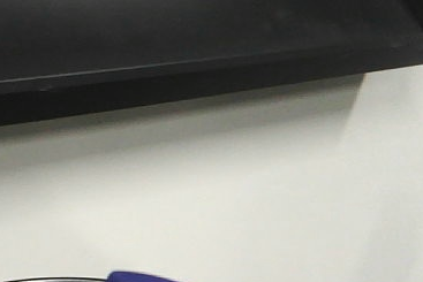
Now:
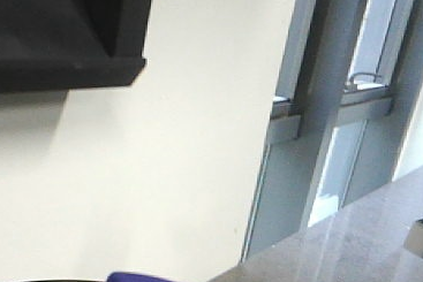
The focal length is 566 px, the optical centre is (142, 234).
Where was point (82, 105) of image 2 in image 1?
[380, 86]
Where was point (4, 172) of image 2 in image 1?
[299, 157]
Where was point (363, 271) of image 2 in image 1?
out of view
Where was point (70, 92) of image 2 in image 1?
[367, 75]
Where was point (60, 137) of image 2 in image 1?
[354, 120]
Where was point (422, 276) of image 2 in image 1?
out of view
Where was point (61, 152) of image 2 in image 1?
[353, 135]
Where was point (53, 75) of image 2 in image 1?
[367, 56]
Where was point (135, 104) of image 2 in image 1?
out of view
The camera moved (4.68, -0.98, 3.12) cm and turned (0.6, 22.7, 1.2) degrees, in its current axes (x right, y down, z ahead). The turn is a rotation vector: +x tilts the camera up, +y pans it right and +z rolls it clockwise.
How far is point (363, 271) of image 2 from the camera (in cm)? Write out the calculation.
In image 1: out of view, so can't triangulate
Estimated depth ≈ 90.3 cm
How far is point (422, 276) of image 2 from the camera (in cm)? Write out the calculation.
In image 1: out of view, so can't triangulate
Estimated depth ≈ 91.1 cm
